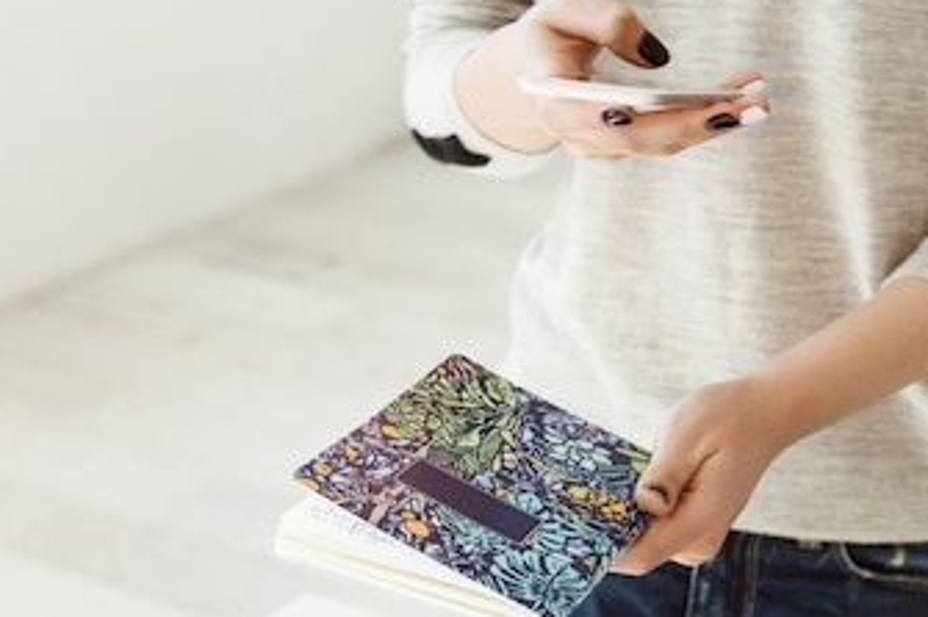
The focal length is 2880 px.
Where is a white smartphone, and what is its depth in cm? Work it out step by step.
Location: (627, 92)
Opposite edges: (516, 81), (749, 95)
Size in the image = sqrt((749 - 516)^2 + (95 - 81)^2) = 233 px
True size: about 11.9 cm
Depth = focal length * true size / size in the image = 2880 * 11.9 / 233 = 147.1 cm
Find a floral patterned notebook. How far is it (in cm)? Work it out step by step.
Location: (472, 499)
Opposite edges: (295, 477), (635, 504)
Size in the image = sqrt((635 - 295)^2 + (504 - 477)^2) = 341 px
True size: about 17.8 cm
Depth = focal length * true size / size in the image = 2880 * 17.8 / 341 = 150.3 cm
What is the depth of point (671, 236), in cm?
170.7
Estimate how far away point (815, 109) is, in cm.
164.1
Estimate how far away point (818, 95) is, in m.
1.635
